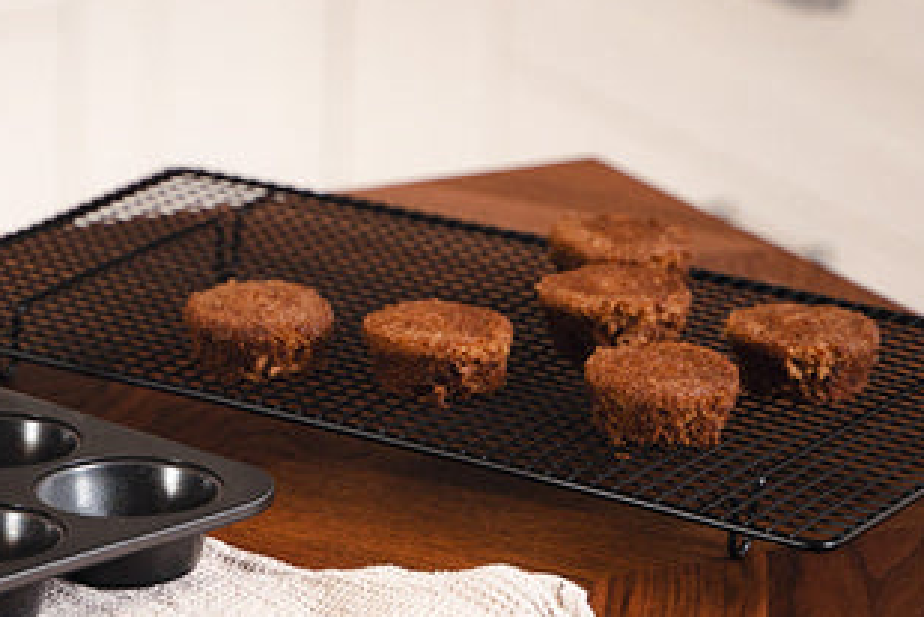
At what distance from the camera does the brown muffin at (x=612, y=305) appear?
[A] 2.85 metres [B] 1.42 metres [C] 0.70 metres [D] 0.35 metres

[B]

At what distance from the camera does the muffin on cooling rack at (x=803, y=350) appear?
[A] 1.37 metres [B] 0.97 metres [C] 1.93 metres

[A]

Guess the length of the muffin on cooling rack at (x=803, y=350).
[A] 0.04 metres [B] 0.06 metres [C] 0.02 metres [D] 0.10 metres

[B]

Along whichever side is longest, how long is the brown muffin at (x=612, y=305)?
[A] 0.06 metres [B] 0.11 metres

[A]

